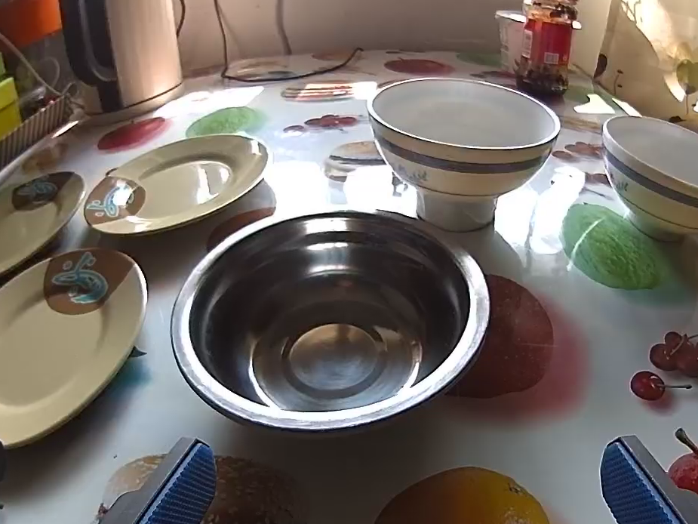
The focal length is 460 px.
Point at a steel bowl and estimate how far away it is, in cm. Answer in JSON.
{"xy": [332, 319], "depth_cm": 22.2}
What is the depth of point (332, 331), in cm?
21.8
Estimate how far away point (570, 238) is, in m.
0.28
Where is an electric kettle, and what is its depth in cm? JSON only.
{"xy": [121, 20], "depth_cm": 38.9}
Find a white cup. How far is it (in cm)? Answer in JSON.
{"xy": [508, 35], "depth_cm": 53.5}
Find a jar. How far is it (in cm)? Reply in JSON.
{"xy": [549, 35], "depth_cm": 44.9}
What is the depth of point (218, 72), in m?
0.60
